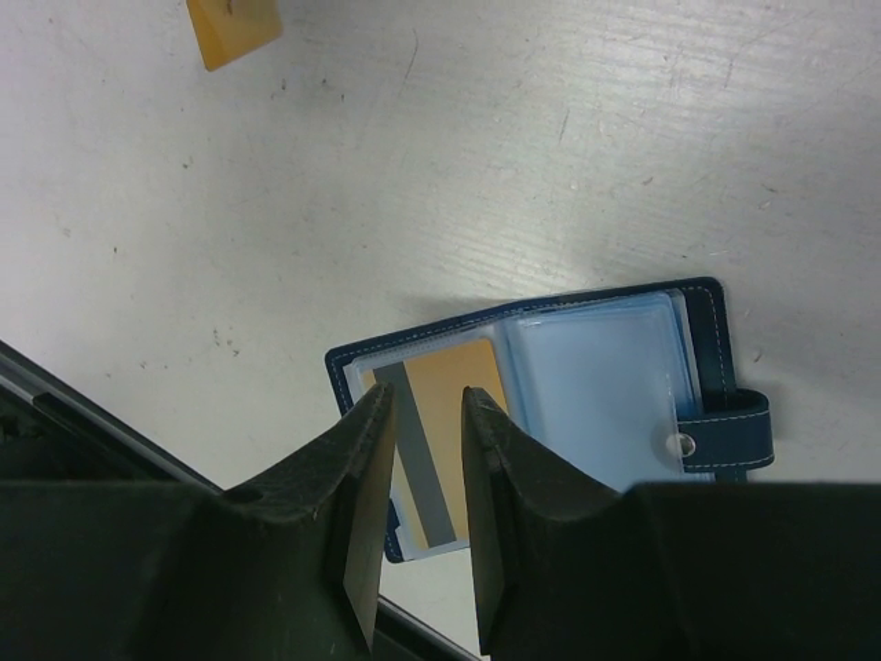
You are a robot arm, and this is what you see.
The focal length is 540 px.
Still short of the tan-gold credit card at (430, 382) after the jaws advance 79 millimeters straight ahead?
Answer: no
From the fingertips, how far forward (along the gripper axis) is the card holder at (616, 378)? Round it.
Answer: ~3 centimeters
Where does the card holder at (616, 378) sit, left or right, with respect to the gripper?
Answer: right
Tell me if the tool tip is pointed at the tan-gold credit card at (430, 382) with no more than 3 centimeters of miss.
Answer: no
